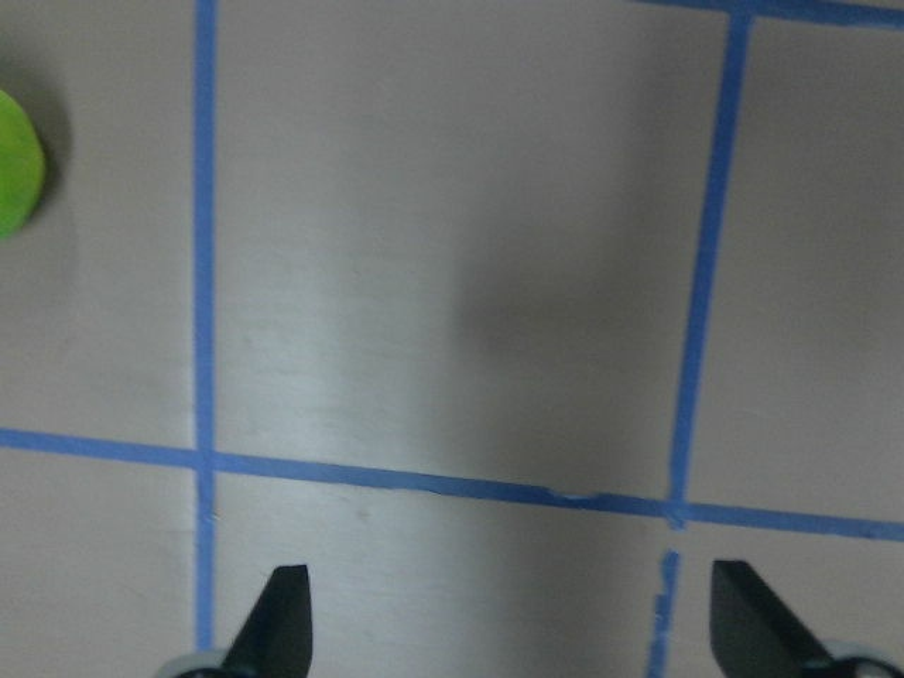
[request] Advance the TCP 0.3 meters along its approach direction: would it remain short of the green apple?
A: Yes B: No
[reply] B
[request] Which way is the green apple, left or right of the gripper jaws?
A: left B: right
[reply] A
